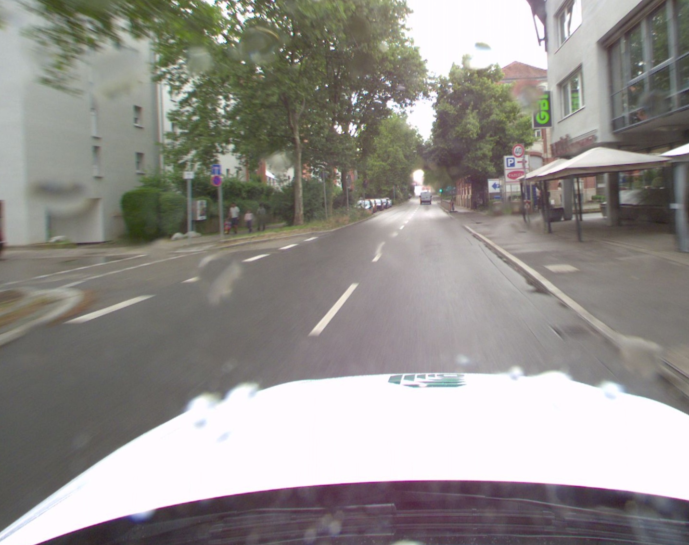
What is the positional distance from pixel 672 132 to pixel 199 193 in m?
24.3

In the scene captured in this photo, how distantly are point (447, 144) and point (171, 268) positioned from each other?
29888 mm

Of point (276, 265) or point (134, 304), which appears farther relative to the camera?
point (276, 265)

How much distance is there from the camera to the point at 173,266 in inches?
501

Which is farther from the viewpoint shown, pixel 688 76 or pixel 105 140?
pixel 105 140

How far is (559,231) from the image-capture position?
603 inches

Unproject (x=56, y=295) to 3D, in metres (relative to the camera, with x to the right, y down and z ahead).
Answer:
(-4.57, 0.28, 8.60)

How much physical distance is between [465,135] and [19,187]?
91.0ft

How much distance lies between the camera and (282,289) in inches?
329

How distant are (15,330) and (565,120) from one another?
19733mm

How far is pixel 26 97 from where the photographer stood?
2091 cm

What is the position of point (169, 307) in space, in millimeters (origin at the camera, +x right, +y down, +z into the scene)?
(-2429, 438, 7350)

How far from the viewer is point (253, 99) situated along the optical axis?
20974 millimetres

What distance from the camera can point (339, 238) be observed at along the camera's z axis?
18.5m

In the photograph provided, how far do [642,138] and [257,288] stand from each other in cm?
1444

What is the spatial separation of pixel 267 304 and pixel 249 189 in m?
30.7

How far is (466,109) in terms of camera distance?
3906 cm

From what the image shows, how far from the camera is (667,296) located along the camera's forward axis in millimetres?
5896

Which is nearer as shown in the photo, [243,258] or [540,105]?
[243,258]

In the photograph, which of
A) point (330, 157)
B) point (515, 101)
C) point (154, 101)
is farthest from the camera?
point (515, 101)

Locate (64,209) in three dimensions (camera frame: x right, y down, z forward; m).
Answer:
(-13.63, -3.30, 25.58)

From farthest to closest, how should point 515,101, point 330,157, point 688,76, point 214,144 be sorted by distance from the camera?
point 515,101, point 330,157, point 214,144, point 688,76

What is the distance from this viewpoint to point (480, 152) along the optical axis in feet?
114
